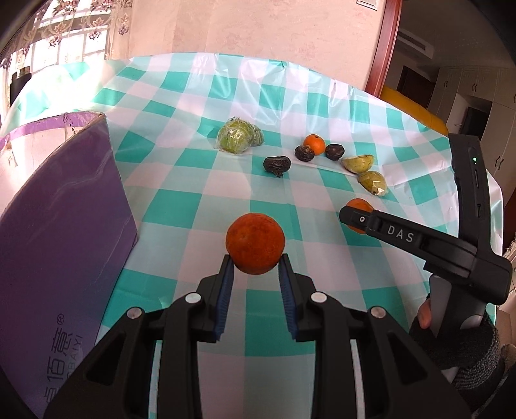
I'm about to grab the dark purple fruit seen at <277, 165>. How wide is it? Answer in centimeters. 3.8 centimetres
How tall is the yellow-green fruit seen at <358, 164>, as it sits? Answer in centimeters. 4.4 centimetres
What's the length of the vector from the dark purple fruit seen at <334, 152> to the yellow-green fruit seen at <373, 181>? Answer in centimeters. 10.3 centimetres
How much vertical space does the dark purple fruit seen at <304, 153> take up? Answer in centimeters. 2.2 centimetres
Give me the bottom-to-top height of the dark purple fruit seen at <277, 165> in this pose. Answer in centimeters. 2.7 centimetres
